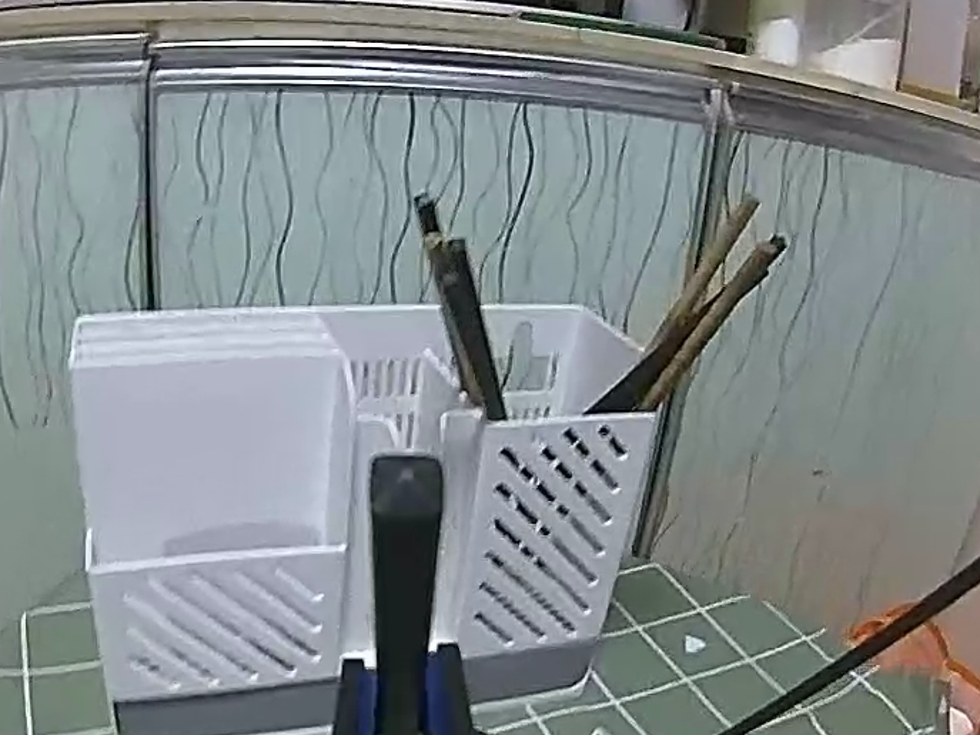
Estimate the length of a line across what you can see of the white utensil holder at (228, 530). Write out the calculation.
Physical size ≈ 24.1 cm
Edge pixels: (87, 538), (643, 490)
Size in the image = √((643 - 87)² + (538 - 490)²) = 558 px
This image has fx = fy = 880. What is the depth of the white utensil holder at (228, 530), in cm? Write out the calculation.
Distance = focal length · physical size / size in the image = 880 · 24.1 / 558 = 38.0 cm
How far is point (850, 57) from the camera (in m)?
0.66
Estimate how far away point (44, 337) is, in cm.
68.9
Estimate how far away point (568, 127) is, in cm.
63.8
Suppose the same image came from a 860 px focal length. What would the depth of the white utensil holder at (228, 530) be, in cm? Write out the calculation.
Distance = focal length · physical size / size in the image = 860 · 24.1 / 558 = 37.1 cm
